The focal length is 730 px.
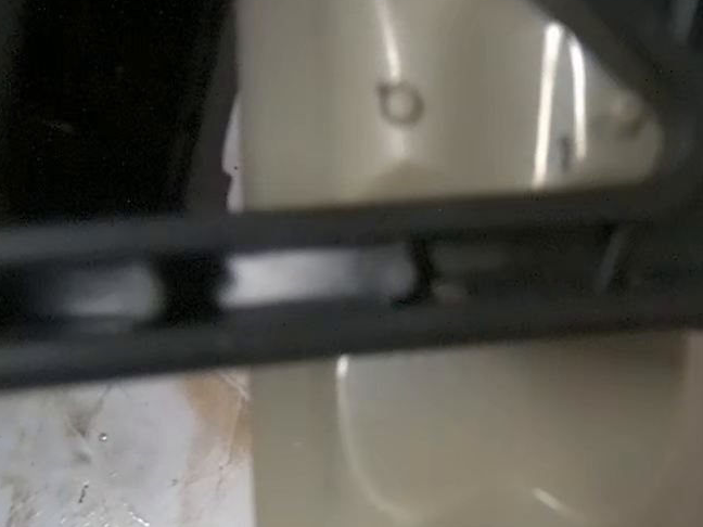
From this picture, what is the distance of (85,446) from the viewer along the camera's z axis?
0.720 feet

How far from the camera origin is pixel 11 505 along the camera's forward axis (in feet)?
0.71

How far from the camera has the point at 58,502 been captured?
0.21m

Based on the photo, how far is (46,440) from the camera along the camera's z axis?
0.729 ft

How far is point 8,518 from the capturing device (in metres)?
0.21
